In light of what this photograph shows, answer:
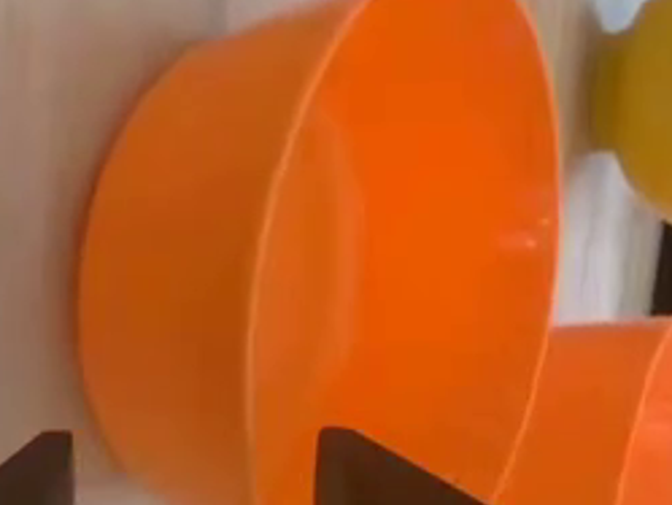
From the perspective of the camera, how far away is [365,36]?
17.6cm

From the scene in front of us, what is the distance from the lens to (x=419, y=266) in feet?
0.721

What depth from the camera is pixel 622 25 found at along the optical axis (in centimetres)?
40.3

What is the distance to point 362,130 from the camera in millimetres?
206

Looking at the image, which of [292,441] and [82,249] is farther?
[292,441]

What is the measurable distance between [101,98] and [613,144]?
0.271 metres

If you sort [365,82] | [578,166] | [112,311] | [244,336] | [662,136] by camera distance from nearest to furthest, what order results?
[244,336] < [112,311] < [365,82] < [662,136] < [578,166]

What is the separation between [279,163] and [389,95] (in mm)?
83

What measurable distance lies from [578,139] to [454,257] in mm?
175

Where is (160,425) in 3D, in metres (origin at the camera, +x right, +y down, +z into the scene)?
(-0.027, 0.026, 0.131)

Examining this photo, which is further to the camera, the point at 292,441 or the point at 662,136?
the point at 662,136

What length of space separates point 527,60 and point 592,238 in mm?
236

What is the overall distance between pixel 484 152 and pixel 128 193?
0.304 feet

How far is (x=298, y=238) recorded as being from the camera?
202 mm

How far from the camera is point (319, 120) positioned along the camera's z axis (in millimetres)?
200

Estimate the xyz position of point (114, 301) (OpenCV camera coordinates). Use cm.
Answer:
(-3.5, 0.8, 13.5)

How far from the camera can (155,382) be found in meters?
0.129

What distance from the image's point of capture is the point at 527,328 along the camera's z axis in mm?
214

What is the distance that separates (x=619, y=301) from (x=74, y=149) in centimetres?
36.7

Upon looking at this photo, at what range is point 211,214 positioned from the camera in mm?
123

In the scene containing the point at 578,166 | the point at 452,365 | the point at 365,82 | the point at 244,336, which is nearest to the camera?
the point at 244,336

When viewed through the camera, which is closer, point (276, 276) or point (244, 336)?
point (244, 336)

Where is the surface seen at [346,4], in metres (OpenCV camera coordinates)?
(0.001, -0.035, 0.132)
